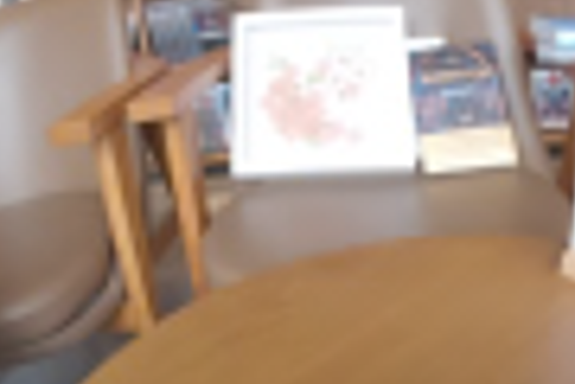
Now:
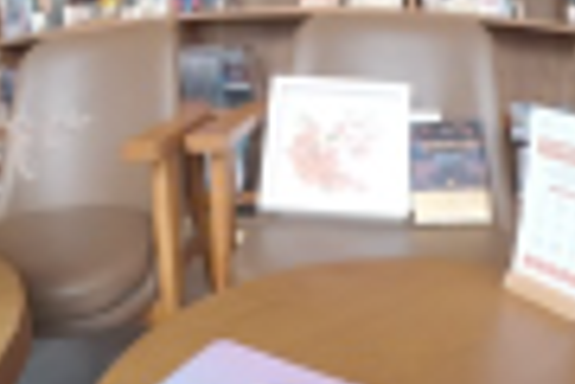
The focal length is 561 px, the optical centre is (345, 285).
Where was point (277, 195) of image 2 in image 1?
[254, 157]
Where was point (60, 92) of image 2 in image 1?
[0, 74]
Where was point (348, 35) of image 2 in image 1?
out of view
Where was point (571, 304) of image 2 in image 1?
out of view
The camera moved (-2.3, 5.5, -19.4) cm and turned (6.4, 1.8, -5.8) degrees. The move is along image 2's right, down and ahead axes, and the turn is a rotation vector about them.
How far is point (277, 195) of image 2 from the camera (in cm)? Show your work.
Same point in image 1: (254, 157)
Lens distortion: small
Without the rotation = (254, 157) rotated by (-6.4, -1.8, 5.8) degrees = (248, 212)
Disparity in x = 248 - 277 = -29 px
Pixels from centre = 248 - 345 = -97 px
Depth = (focal length * move right - pixels from centre * move ahead) / disparity = (561 * (-2.3) - (-97) * (-19.4)) / (-29) = (-1290.3 - 1881.8) / (-29) = -3172.1 / (-29) = 109.4 cm
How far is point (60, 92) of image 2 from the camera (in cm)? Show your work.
Same point in image 1: (0, 74)
Lens distortion: too large to triangulate
Depth by eye ~ 112.2 cm
